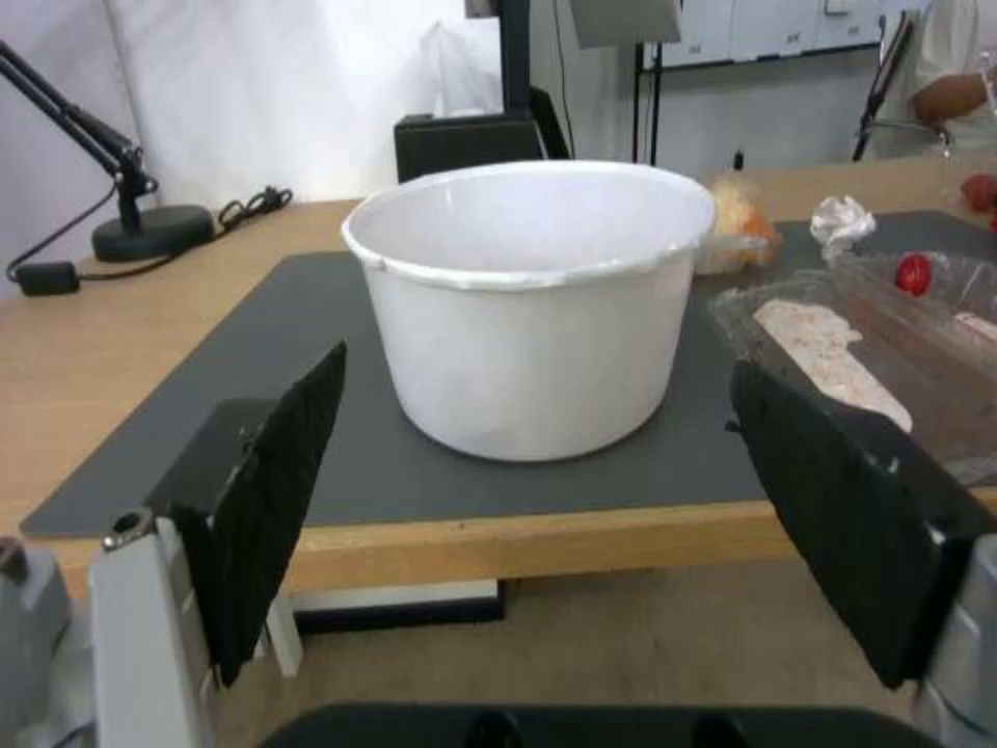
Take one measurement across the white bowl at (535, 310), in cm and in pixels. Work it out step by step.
Real span ≈ 17.0 cm
Endpoints: (380, 330), (687, 291)
Span in pixels = √((687 - 380)² + (330 - 291)²) = 309 px
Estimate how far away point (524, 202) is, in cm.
42.2
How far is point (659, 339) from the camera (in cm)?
27.7
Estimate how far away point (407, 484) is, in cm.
28.5
